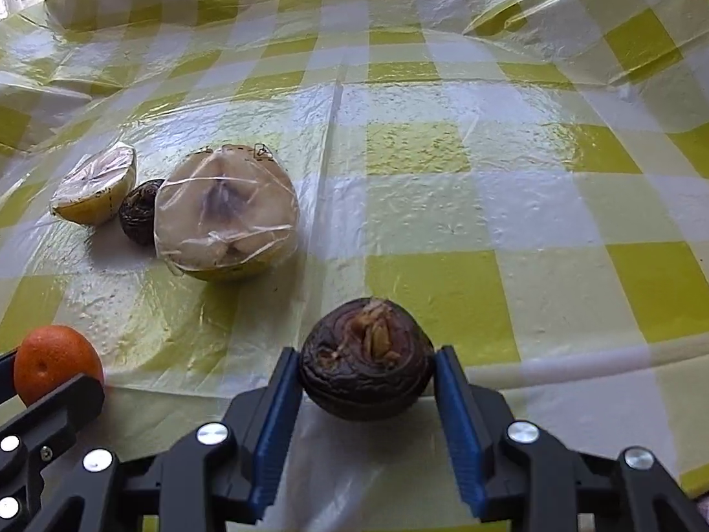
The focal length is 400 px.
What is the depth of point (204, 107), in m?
0.292
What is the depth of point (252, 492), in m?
0.066
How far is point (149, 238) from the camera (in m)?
0.184
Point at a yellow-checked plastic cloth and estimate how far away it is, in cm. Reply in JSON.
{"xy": [527, 127], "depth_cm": 23.3}
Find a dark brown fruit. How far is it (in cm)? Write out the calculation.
Pixel: (365, 358)
Opposite edges: (313, 400), (417, 324)
Apparent size = sqrt((417 - 313)^2 + (400 - 324)^2) = 129 px
Real size ≈ 3.7 cm
Depth = focal length * real size / apparent size = 400 * 3.7 / 129 = 11.5 cm
